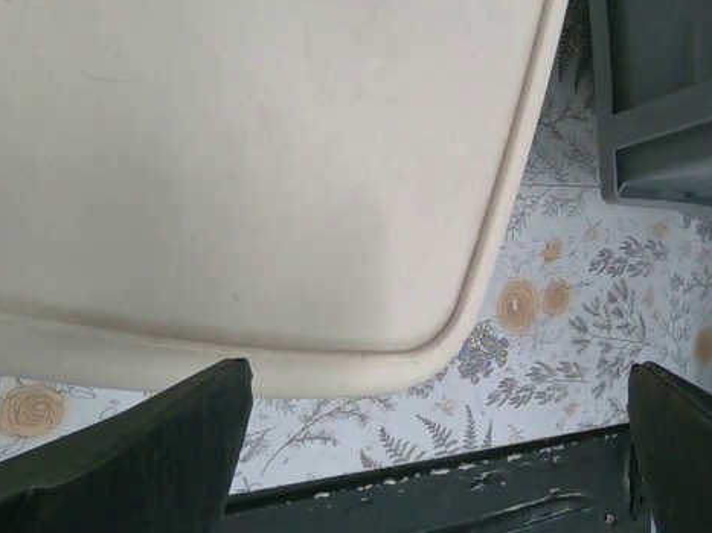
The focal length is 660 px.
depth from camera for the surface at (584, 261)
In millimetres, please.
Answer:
517 mm
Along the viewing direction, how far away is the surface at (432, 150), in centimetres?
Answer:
21.0 cm
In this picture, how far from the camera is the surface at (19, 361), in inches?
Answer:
6.4 in
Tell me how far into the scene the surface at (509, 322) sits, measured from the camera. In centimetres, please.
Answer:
48.4 cm
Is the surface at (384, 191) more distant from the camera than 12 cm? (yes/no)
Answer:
yes
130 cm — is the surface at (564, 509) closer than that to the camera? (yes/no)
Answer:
yes
